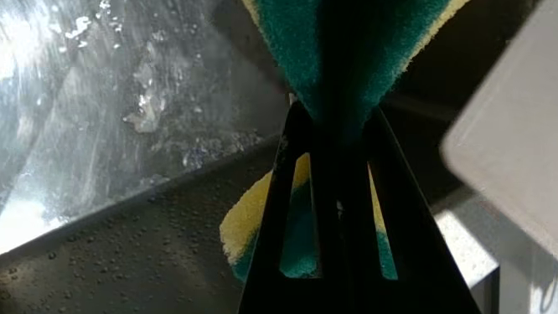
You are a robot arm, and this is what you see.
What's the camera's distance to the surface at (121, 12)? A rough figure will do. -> Maybe 47 centimeters.
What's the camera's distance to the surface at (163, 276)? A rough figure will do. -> Maybe 43 centimeters.
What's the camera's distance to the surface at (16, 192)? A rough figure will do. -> Maybe 45 centimeters.
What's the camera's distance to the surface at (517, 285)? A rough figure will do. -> Maybe 57 centimeters.
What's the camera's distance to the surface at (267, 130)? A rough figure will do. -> Maybe 59 centimeters.
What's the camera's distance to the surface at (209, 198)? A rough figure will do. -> Maybe 52 centimeters.
